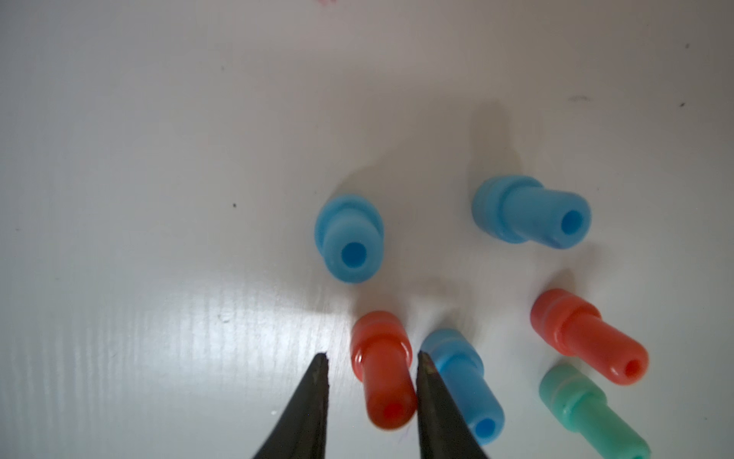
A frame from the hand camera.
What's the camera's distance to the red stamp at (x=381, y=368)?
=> Maybe 9.1 centimeters.
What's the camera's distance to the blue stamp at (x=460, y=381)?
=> Maybe 10.2 centimeters.
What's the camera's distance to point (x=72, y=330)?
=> Maybe 9.6 centimeters.
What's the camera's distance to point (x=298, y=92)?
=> Maybe 9.5 centimeters.
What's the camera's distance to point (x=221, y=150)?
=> Maybe 9.4 centimeters.
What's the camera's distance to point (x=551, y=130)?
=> Maybe 11.5 centimeters.
